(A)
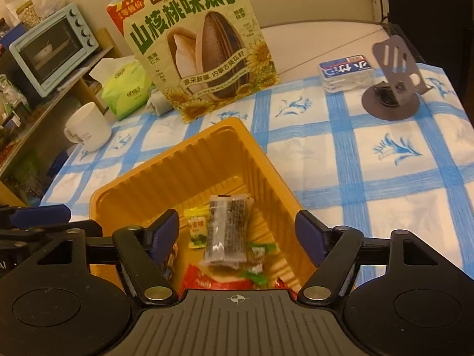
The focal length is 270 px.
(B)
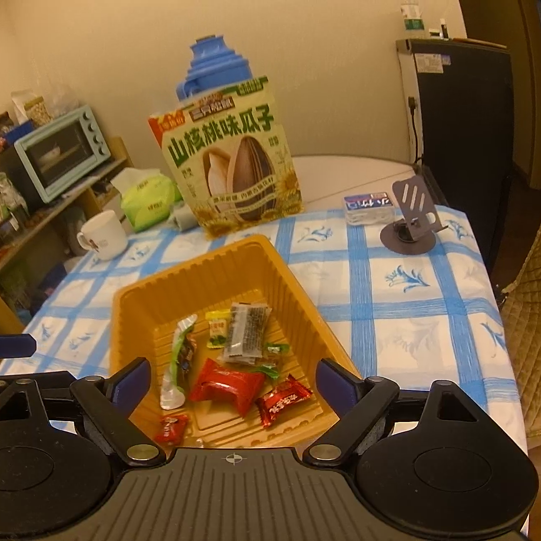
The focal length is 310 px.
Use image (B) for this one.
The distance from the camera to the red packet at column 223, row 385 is 11 in.
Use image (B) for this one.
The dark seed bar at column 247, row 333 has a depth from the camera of 13 in.
